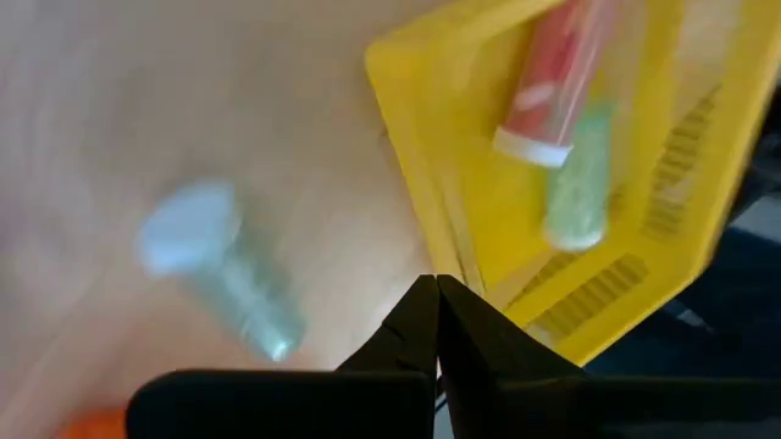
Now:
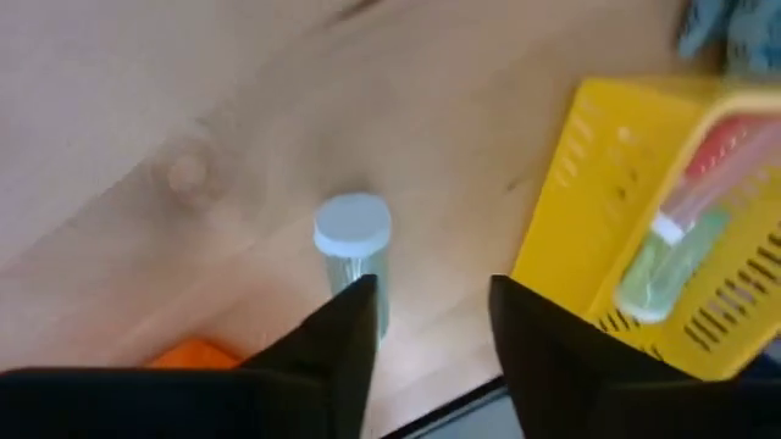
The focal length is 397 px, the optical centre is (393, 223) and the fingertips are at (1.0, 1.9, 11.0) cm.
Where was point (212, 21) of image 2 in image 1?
out of view
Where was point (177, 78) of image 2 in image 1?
out of view
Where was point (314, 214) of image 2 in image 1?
[145, 227]
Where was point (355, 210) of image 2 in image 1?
[186, 211]
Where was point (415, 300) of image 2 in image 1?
[330, 290]
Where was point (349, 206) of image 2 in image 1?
[178, 209]
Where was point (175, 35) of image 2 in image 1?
out of view
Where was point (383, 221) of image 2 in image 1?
[225, 213]
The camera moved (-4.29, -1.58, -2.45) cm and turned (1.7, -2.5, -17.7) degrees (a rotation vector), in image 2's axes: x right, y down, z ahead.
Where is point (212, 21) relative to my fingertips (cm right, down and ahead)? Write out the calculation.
In image 1: out of view, so can't triangulate
Depth by eye ≈ 11.2 cm
Right of the camera = (x - centre x) × depth / focal length = (212 - 393) × 11.2 / 397 = -5.1 cm
Down from the camera = (y - centre y) × depth / focal length = (21 - 223) × 11.2 / 397 = -5.7 cm
From the fingertips = (right, down, depth) - fingertips = (-5.1, -5.7, 11.2) - (1.0, 1.9, 11.0) = (-6.1, -7.6, 0.2) cm
Between the fingers? no
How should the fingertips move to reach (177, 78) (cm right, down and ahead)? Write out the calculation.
In image 1: out of view, so can't triangulate
Depth by eye ≈ 11.8 cm
Right of the camera = (x - centre x) × depth / focal length = (177 - 393) × 11.8 / 397 = -6.4 cm
Down from the camera = (y - centre y) × depth / focal length = (78 - 223) × 11.8 / 397 = -4.3 cm
From the fingertips = (right, down, depth) - fingertips = (-6.4, -4.3, 11.8) - (1.0, 1.9, 11.0) = (-7.4, -6.2, 0.8) cm
Between the fingers? no
